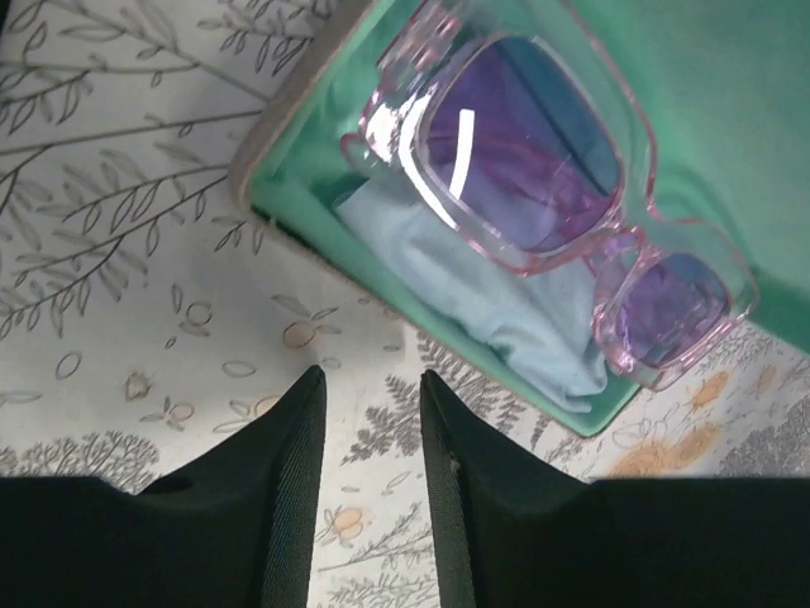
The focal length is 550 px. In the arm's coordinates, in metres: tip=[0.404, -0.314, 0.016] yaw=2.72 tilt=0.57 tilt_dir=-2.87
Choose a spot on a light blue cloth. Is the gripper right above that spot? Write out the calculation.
Light blue cloth: pixel (523, 313)
Spot straight below the gripper: (362, 362)
Offset right in the image ≈ 0.043 m
Offset up in the image ≈ 0.014 m
Image right, in the arm's axes = (cos(yaw), sin(yaw)) = (cos(2.72), sin(2.72)) = (-0.912, 0.409)
Image up, in the arm's axes = (-sin(yaw), cos(yaw)) = (-0.409, -0.912)
Move = offset right · image right + offset up · image up = 0.043 · (-0.912, 0.409) + 0.014 · (-0.409, -0.912) = (-0.045, 0.005) m
Goal = tip + move = (0.404, -0.314) + (-0.045, 0.005) = (0.359, -0.309) m
Distance to move = √((-0.045)² + 0.005²) = 0.045 m
Lined up (within 0.02 m)? 0.045 ≥ 0.02, so no
